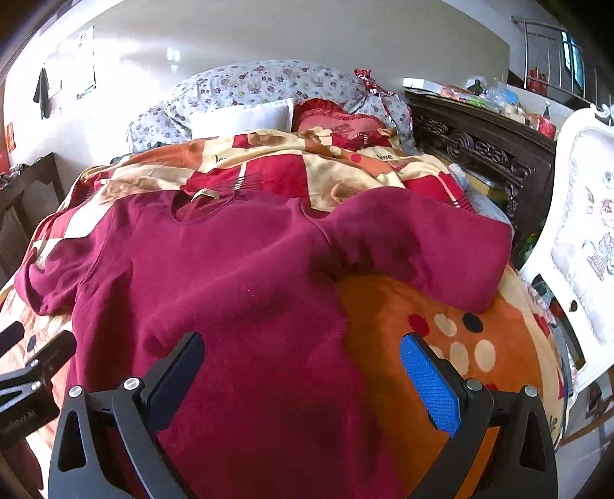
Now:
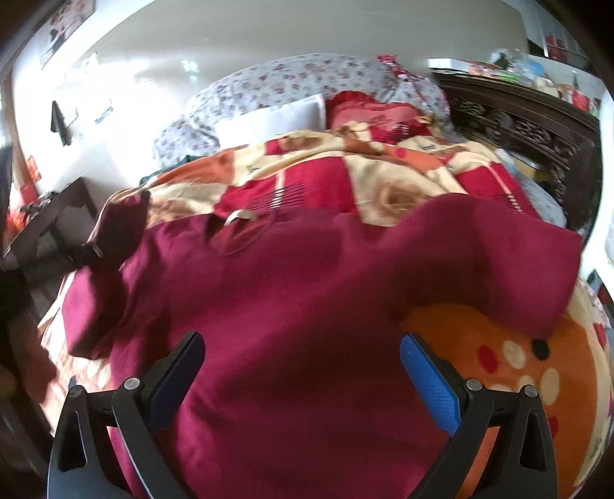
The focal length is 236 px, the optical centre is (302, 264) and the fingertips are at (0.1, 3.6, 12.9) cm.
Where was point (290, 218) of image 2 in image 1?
[248, 198]
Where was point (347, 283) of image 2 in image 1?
[290, 248]
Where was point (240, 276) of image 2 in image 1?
[200, 241]
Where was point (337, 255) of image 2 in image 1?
[285, 229]
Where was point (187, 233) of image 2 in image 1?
[156, 204]
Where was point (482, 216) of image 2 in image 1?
[415, 206]
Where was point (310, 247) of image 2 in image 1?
[262, 220]
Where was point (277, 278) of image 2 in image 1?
[232, 243]
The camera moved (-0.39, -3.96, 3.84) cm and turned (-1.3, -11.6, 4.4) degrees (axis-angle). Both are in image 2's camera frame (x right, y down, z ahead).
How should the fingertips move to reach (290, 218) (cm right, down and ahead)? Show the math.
Same point in image 1: (248, 198)
Lens distortion: too large to triangulate
Depth ≈ 29.8 cm
Right of the camera = (x − centre x) × depth / focal length = (290 − 302) × 29.8 / 236 = -1.5 cm
Down from the camera = (y − centre y) × depth / focal length = (218 − 264) × 29.8 / 236 = -5.8 cm
From the fingertips = (right, down, depth) − fingertips = (-1.5, -5.8, 29.8) − (0.1, 3.6, 12.9) = (-1.6, -9.4, 16.9) cm
Between the fingers? no
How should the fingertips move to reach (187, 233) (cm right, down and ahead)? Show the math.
Same point in image 1: (156, 204)
Lens distortion: too large to triangulate
Depth ≈ 30.1 cm
Right of the camera ≈ -16.2 cm
Down from the camera ≈ -4.4 cm
From the fingertips = (right, down, depth) − fingertips = (-16.2, -4.4, 30.1) − (0.1, 3.6, 12.9) = (-16.3, -8.0, 17.2) cm
Between the fingers? no
